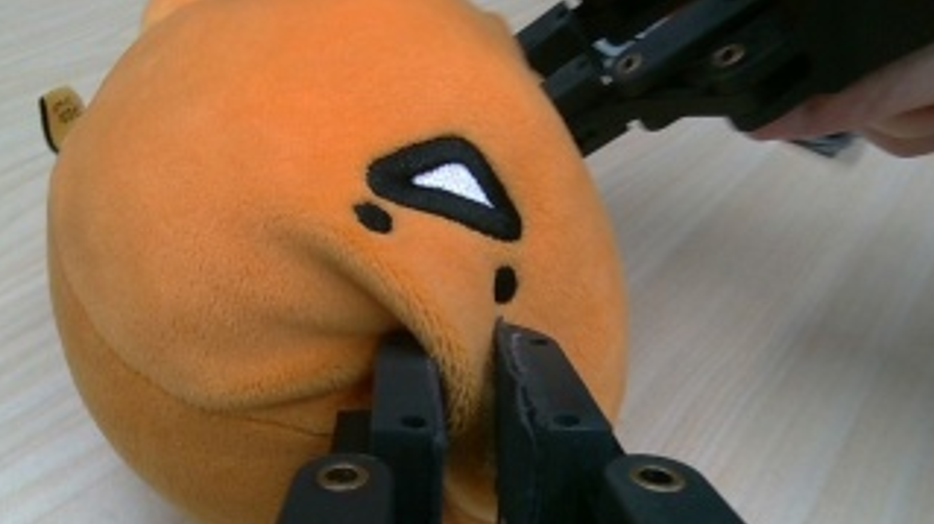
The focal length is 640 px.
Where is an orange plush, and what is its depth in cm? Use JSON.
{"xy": [323, 194], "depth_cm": 9.0}
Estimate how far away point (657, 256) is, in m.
0.24
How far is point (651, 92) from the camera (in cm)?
14.4
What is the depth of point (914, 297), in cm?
24.9
